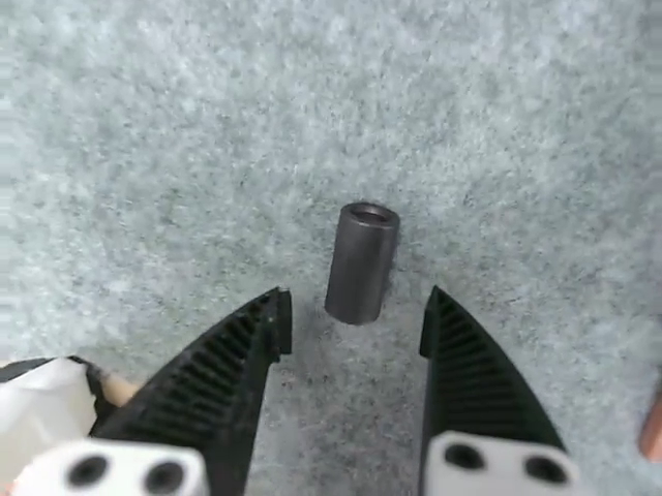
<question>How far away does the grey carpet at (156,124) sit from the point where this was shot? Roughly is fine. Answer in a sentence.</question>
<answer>Judging by eye, the grey carpet at (156,124) is 5 inches from the camera.</answer>
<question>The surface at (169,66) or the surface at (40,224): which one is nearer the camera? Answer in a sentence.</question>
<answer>In the comparison between the surface at (169,66) and the surface at (40,224), the closer to the camera is the surface at (169,66).</answer>
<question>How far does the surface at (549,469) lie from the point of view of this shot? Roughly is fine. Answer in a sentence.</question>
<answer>The surface at (549,469) lies at roughly 3 inches from the camera.</answer>
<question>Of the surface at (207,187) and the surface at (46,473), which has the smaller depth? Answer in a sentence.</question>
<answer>The surface at (207,187) and the surface at (46,473) differ in depth, and the closer of them is the surface at (46,473).</answer>
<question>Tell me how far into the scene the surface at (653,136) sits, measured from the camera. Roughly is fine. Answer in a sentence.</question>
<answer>The distance between the lens and the surface at (653,136) is 5 inches.</answer>
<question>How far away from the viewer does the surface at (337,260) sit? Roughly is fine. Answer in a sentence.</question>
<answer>Seen from the camera, the surface at (337,260) lies at a depth of 5 inches.</answer>
